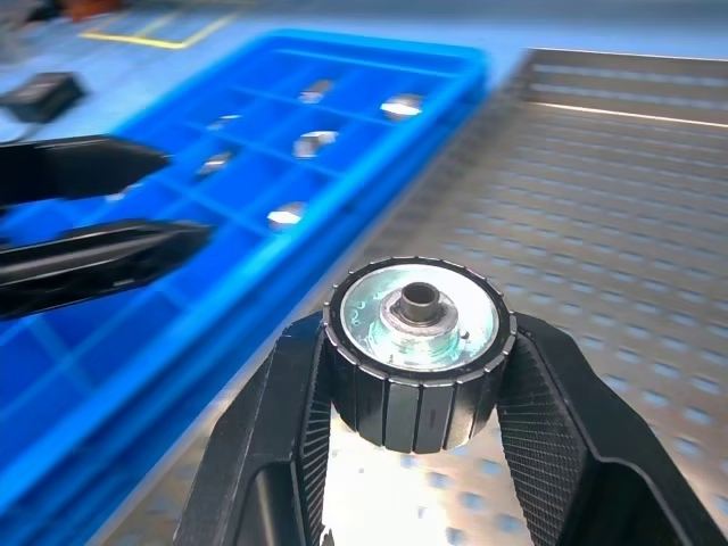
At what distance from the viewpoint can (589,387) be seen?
0.067 meters

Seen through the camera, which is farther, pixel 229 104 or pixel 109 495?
pixel 229 104

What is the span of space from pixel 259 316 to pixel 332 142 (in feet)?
0.473

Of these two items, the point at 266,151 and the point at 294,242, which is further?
the point at 266,151

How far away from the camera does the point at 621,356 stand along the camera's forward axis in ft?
0.680

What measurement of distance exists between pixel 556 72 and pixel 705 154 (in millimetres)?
120

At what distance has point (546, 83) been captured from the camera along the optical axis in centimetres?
34.8

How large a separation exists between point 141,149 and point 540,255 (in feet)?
0.711

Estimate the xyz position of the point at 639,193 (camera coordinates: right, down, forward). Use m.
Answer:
(0.172, -0.048, 0.272)

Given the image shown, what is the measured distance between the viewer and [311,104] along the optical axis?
354mm

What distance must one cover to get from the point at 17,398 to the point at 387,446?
0.245 m

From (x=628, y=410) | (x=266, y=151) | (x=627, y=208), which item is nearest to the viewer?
(x=628, y=410)

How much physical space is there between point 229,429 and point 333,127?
30.7 centimetres

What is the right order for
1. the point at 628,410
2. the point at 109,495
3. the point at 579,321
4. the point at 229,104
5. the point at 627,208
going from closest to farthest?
the point at 628,410, the point at 109,495, the point at 579,321, the point at 627,208, the point at 229,104

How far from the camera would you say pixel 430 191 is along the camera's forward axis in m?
0.302

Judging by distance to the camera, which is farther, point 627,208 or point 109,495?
point 627,208

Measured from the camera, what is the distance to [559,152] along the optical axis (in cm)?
31.2

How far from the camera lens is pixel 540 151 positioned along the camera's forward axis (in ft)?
1.035

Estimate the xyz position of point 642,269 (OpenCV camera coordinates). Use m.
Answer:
(0.150, -0.002, 0.236)

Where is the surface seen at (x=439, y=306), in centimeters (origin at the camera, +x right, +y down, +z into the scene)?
(1.5, 0.6, 8.5)

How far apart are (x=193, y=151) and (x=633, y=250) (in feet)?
1.003

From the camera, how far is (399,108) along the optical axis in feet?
1.074

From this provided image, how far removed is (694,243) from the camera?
0.239m
